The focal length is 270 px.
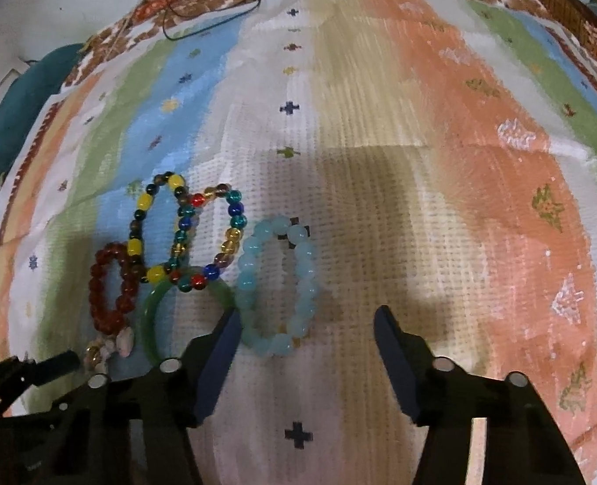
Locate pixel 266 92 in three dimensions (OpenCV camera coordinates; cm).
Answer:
(-3.0, -13.5, 21.7)

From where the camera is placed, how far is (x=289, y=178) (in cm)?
17.3

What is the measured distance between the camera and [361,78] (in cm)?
20.3

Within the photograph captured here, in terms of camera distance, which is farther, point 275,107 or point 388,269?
point 275,107

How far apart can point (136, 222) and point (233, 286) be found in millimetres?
109

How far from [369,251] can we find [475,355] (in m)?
0.086

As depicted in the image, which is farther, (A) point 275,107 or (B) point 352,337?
(A) point 275,107

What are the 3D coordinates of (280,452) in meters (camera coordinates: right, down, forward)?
(-0.012, 0.113, 0.113)

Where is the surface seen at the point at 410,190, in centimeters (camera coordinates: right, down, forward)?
(6.8, -3.3, 15.4)

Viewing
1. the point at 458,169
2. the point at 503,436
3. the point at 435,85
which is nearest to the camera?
the point at 503,436

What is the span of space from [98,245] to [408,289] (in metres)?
0.251

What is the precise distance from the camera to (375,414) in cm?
11.2

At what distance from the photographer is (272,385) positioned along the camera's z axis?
0.129 meters

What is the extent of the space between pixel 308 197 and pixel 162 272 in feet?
0.362

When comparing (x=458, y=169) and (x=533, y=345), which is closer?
(x=533, y=345)

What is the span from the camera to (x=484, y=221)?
0.138 metres

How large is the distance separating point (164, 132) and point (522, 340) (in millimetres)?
336

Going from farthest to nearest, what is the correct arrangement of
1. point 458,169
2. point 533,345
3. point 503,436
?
point 458,169 → point 533,345 → point 503,436

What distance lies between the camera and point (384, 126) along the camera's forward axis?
0.177 meters

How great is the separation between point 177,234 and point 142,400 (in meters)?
0.126

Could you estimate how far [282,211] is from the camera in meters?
0.166

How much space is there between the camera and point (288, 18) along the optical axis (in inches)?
11.13

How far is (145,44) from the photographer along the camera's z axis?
0.379m
